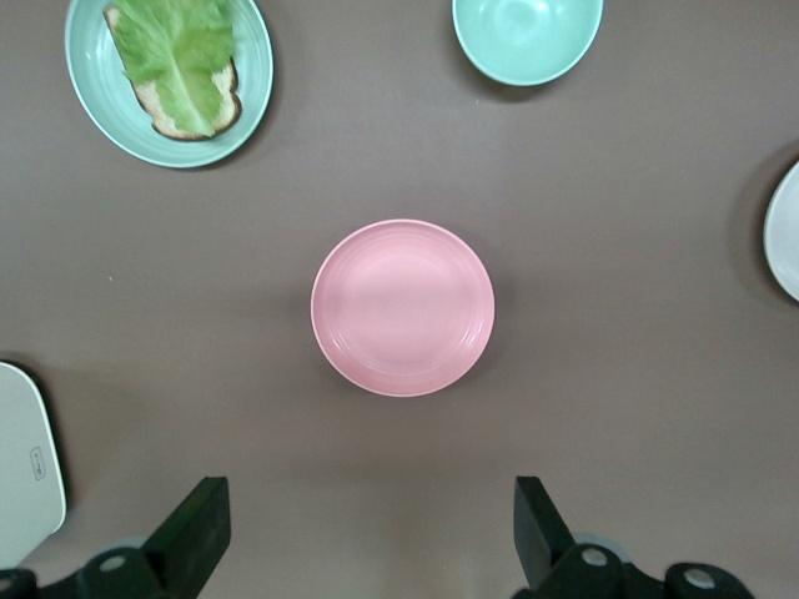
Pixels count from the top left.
Find the pink plate and give the pixel. Return JSON. Answer: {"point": [402, 308]}
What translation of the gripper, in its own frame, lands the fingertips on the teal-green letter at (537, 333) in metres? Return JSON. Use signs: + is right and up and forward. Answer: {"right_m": null, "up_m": null, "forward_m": null}
